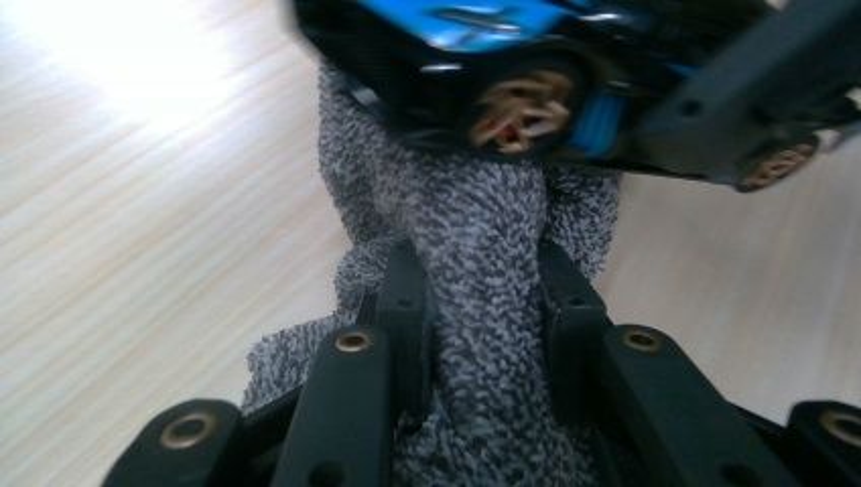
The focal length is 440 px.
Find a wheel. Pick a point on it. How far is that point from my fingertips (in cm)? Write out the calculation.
Where the fingertips would meet: pixel (470, 269), depth ≈ 11.2 cm
Wheel: pixel (520, 114), depth ≈ 7.2 cm
Ahead = object depth − fingertip depth = 7.2 − 11.2 = -4.0 cm
Right of the fingertips ≈ 0.4 cm
Down from the fingertips ≈ -2.8 cm
Straight-line distance = √(ahead² + right² + down²) = √((-4.0)² + 0.4² + (-2.8)²) = 4.9 cm
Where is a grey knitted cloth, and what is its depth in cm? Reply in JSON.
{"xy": [474, 207], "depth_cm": 7.6}
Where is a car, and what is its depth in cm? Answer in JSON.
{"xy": [512, 80], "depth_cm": 6.7}
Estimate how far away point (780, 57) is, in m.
0.07
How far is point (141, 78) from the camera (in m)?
0.20
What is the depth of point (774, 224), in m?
0.18
